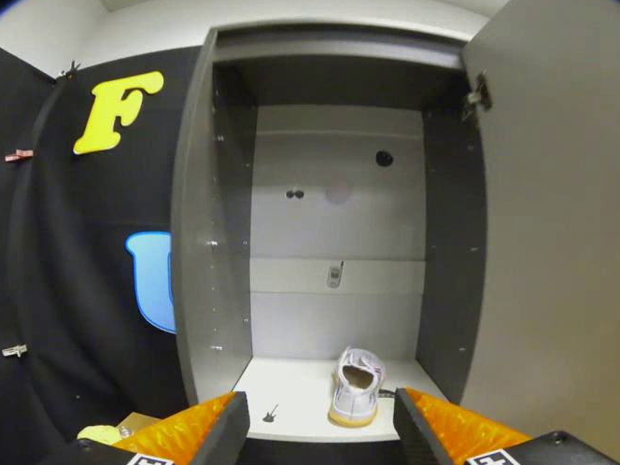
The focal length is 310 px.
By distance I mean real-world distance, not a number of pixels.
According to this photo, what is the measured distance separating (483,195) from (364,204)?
0.276 m

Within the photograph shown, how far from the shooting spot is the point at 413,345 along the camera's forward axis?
578 millimetres

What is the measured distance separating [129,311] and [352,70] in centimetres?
76.1

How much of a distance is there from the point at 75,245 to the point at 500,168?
36.44 inches

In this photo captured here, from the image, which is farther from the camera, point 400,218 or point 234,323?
point 400,218

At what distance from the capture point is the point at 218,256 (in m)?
0.409

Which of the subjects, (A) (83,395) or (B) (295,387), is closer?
(B) (295,387)

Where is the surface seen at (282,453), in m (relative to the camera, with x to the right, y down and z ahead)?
(-0.060, 0.473, 0.432)

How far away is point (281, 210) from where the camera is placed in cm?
60.8

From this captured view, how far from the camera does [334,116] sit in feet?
2.022

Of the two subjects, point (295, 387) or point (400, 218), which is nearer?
point (295, 387)

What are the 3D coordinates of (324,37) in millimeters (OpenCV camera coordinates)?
(15, -310, 339)

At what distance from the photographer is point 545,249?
0.228m

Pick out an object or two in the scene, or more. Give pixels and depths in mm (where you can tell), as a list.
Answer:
- grey shoe cabinet [204, 272]: 358 mm
- white shoe [357, 387]

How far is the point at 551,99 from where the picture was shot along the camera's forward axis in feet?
0.656

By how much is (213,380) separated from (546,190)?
46.0 cm

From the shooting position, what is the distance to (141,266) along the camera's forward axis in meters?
0.658

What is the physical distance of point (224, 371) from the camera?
388mm
